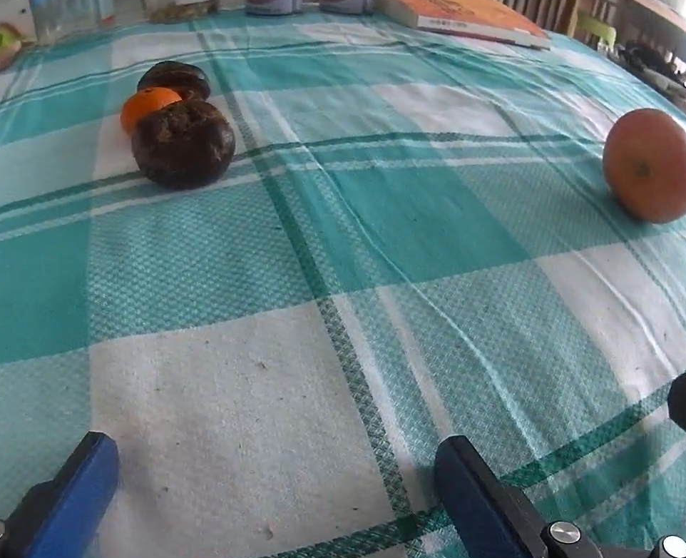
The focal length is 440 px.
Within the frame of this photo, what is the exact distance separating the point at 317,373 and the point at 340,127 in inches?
6.10

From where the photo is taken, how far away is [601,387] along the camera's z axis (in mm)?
139

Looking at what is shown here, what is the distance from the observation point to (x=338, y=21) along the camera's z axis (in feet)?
1.35

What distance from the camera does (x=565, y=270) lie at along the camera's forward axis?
180mm

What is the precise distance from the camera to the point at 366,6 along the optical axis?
0.44 m

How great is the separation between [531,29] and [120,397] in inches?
23.14

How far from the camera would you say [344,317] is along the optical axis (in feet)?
0.48

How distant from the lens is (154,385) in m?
0.12

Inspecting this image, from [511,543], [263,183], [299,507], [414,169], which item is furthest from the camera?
[414,169]

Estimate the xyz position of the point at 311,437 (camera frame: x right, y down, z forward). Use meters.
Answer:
(-0.008, 0.044, 0.116)

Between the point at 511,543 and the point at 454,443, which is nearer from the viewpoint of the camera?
the point at 511,543

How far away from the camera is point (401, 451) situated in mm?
116

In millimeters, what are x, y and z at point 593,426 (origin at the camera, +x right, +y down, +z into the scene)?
(88, 47, 128)

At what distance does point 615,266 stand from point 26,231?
0.915 ft

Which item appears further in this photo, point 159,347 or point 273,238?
point 273,238

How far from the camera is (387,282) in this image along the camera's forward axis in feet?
0.52

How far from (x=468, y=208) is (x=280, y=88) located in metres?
0.15

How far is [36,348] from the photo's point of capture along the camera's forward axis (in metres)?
0.12

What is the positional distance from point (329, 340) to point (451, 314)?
0.05 m

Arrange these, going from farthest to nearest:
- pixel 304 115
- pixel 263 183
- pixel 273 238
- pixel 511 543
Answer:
pixel 304 115, pixel 263 183, pixel 273 238, pixel 511 543

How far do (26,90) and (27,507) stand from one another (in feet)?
1.16

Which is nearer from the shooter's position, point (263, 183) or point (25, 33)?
point (263, 183)

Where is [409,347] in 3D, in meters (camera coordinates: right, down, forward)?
(0.022, 0.022, 0.141)
